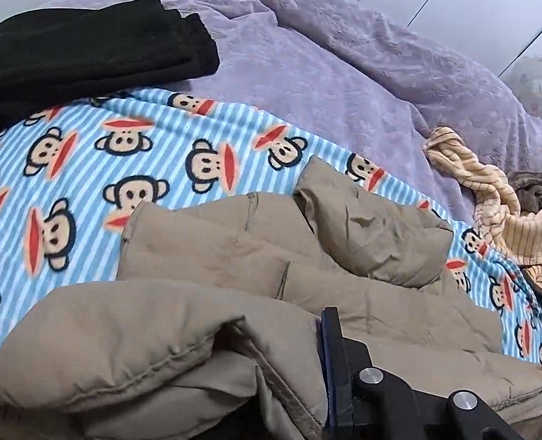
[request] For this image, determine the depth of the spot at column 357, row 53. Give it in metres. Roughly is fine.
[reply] 0.72 metres
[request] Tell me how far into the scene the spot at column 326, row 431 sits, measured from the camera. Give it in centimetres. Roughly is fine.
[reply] 6 centimetres
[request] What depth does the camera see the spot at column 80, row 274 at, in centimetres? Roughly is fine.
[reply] 25 centimetres
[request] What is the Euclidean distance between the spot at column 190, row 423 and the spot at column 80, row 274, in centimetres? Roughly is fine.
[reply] 25 centimetres
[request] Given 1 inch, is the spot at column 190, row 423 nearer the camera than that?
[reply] no
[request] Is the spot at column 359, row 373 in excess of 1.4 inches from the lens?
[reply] yes
